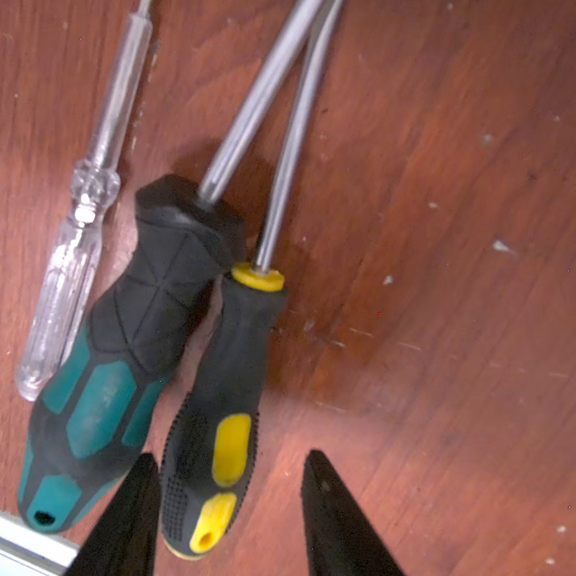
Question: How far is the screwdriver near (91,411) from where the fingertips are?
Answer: Around 3.7 centimetres

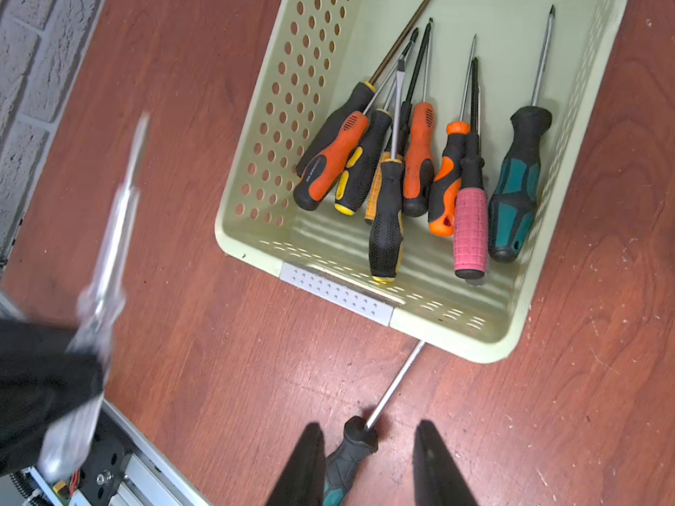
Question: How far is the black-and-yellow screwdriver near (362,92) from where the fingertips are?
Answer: Around 27.0 centimetres

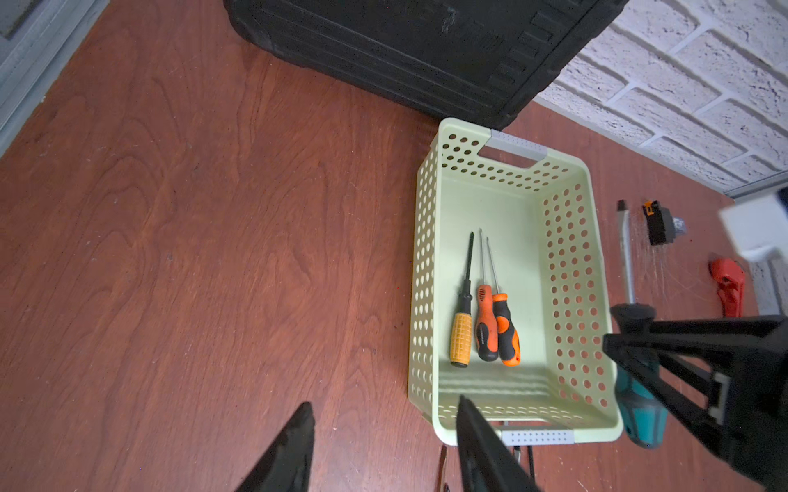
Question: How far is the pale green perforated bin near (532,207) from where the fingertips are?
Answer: Around 39.7 centimetres

